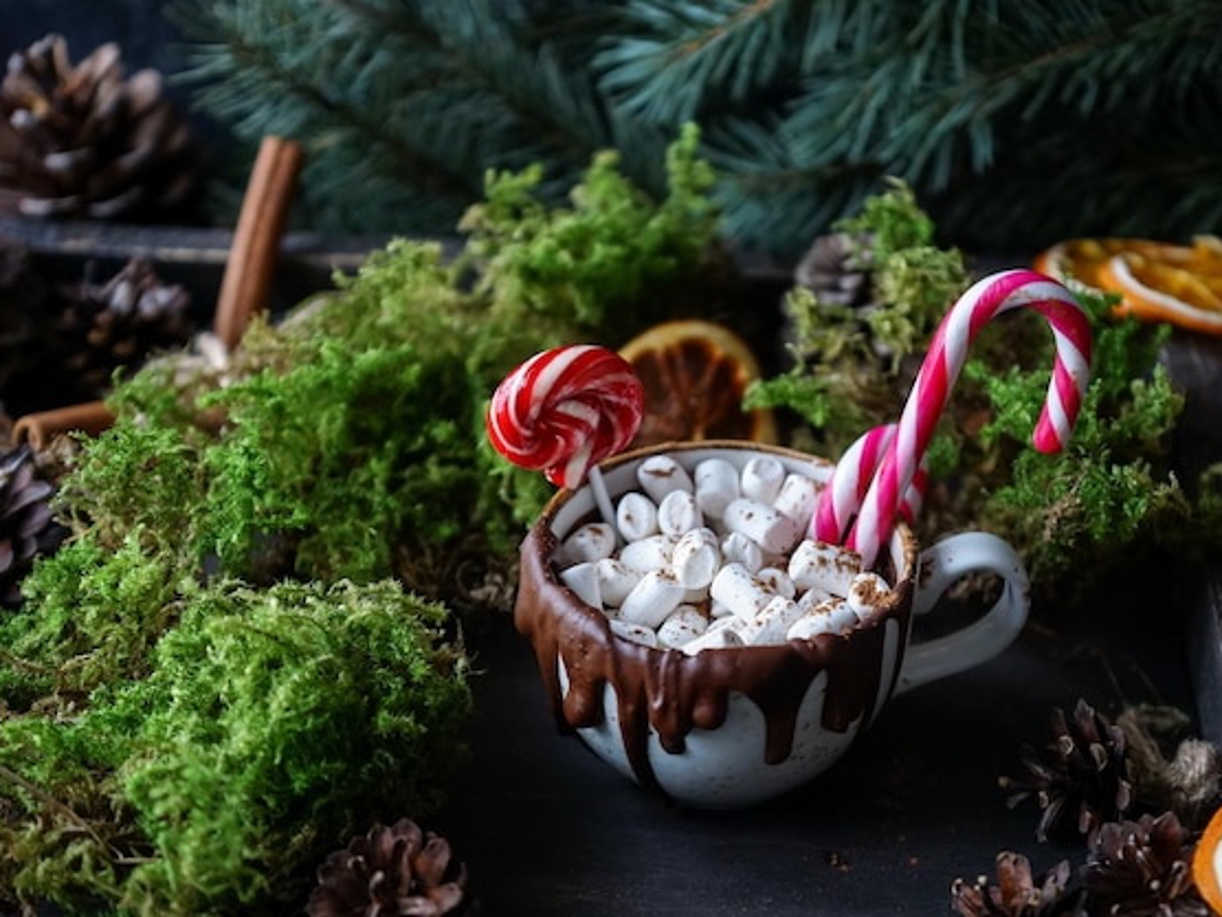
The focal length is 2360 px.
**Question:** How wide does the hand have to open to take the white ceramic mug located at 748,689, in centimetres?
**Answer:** 11.2

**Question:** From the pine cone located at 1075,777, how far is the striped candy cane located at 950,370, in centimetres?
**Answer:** 10.2

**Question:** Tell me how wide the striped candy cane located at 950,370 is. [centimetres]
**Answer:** 3.9

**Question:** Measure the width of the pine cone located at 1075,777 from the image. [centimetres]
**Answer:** 3.1

